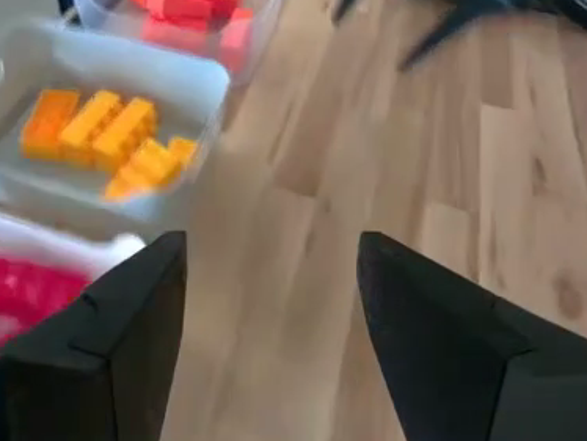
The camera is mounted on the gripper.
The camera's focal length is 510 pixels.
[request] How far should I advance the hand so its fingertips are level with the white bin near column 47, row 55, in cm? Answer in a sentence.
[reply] The fingertips would come level with the white bin near column 47, row 55 after a forward move of 35.5 cm.
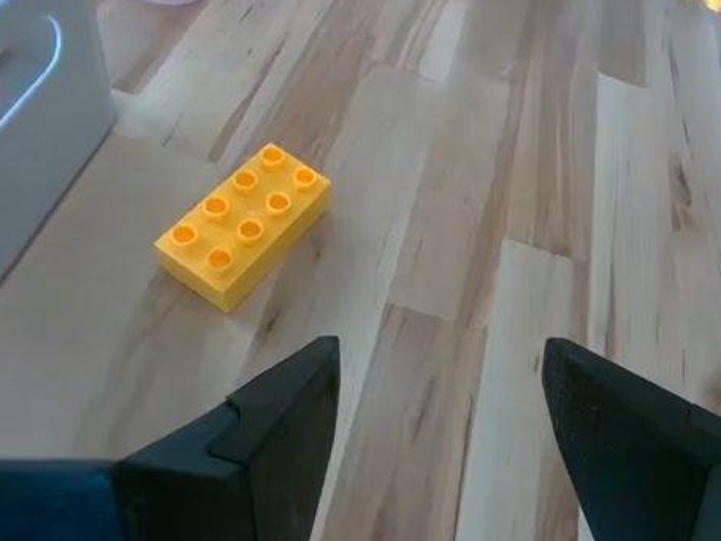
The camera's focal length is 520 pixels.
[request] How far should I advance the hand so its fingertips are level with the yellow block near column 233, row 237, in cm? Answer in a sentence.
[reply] The fingertips would come level with the yellow block near column 233, row 237 after a forward move of 8.3 cm.
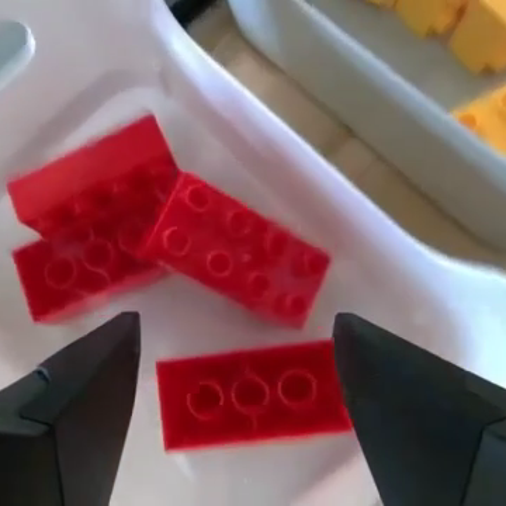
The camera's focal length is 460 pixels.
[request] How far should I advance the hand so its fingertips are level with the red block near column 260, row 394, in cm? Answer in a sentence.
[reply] The fingertips would come level with the red block near column 260, row 394 after a forward move of 3.3 cm.
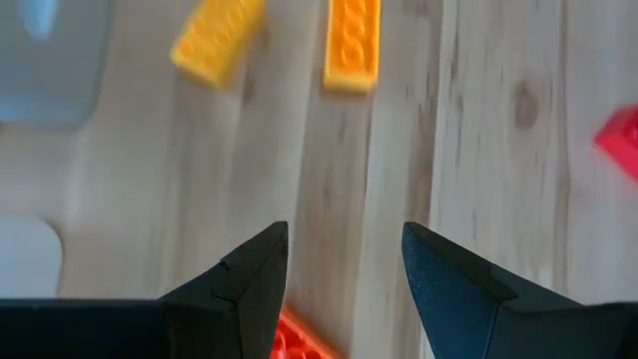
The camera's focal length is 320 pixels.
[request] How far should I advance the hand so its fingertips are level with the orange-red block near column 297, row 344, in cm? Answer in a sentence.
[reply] The fingertips would come level with the orange-red block near column 297, row 344 after a forward move of 4.0 cm.
